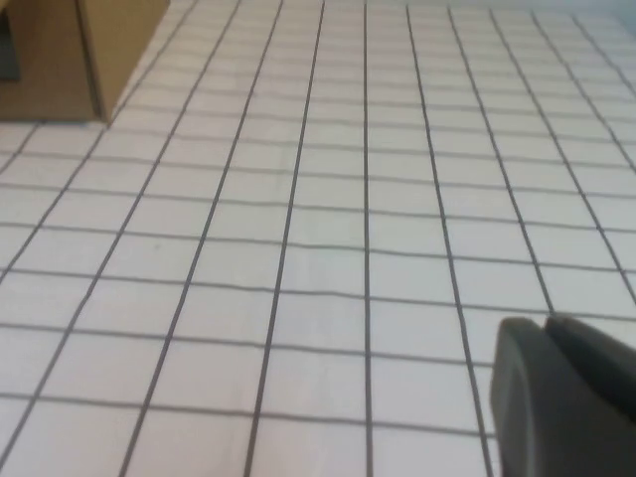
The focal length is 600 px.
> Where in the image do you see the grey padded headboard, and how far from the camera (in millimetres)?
not in frame
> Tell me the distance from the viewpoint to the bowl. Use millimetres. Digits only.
no bowl in view
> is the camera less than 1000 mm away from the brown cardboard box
yep
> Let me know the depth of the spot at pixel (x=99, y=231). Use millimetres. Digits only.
340
